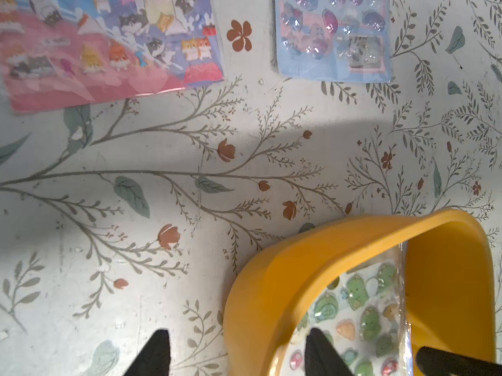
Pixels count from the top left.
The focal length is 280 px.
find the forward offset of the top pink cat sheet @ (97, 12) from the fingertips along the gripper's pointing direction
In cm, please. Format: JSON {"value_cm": 8.1}
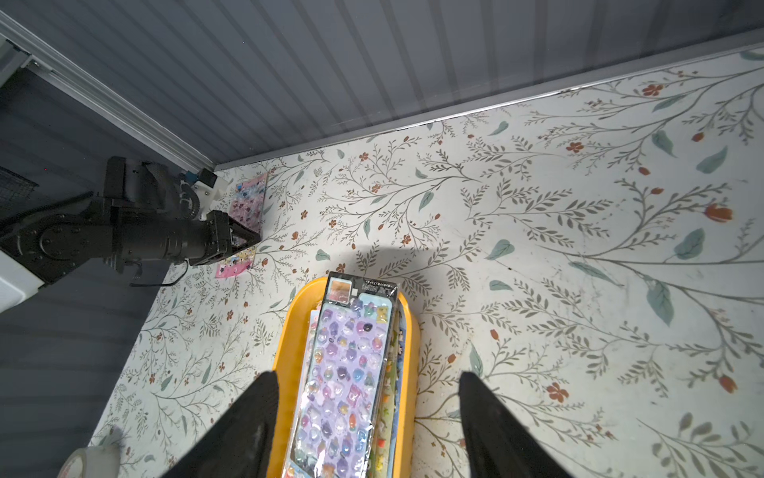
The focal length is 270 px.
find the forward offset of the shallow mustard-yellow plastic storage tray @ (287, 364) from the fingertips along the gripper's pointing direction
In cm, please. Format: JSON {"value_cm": 15.9}
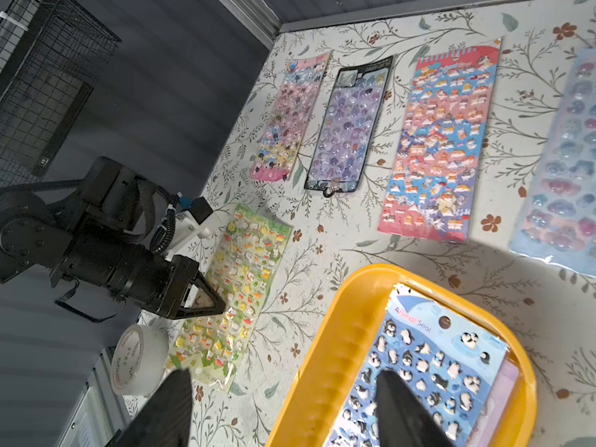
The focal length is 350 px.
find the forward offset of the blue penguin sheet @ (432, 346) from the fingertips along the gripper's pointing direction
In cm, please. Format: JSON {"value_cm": 15.1}
